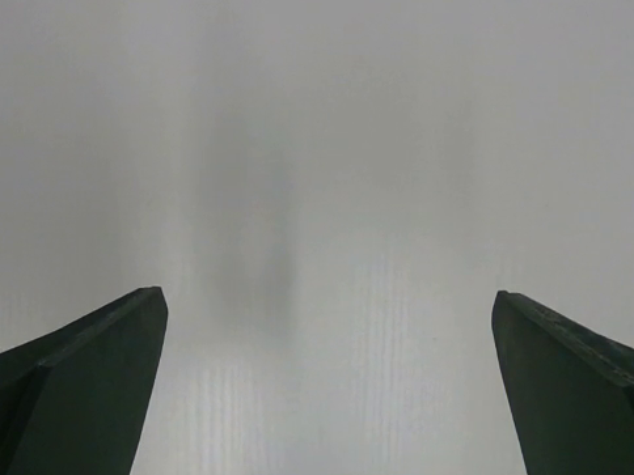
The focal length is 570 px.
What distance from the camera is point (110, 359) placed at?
116 mm

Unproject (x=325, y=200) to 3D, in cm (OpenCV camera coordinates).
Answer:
(0.5, -2.0, 31.2)

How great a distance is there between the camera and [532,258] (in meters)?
0.35

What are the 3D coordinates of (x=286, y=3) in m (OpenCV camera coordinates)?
(-0.017, -0.129, 0.311)

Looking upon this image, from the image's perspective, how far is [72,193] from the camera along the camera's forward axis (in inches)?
10.88

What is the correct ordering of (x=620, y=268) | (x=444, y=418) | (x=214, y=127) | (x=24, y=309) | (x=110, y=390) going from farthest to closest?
(x=620, y=268), (x=444, y=418), (x=214, y=127), (x=24, y=309), (x=110, y=390)

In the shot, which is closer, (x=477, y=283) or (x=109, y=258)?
(x=109, y=258)

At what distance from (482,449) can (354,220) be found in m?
0.16

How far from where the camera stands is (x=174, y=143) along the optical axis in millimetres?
291

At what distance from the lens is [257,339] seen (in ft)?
0.98

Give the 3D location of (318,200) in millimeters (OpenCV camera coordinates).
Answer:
(2, -20, 311)

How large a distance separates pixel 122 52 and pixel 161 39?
0.068 ft

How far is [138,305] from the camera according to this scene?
0.13 m

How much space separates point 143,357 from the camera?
135 millimetres

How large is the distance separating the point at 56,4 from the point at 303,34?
124 mm

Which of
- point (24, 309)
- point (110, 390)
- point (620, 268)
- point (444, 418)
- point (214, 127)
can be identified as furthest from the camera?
point (620, 268)

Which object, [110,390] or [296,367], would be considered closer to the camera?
[110,390]

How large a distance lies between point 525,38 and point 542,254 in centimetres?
13.9

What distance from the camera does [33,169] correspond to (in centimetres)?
27.2

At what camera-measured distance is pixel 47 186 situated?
27.3cm

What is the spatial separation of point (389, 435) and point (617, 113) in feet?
0.85

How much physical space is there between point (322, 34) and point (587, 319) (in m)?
0.24
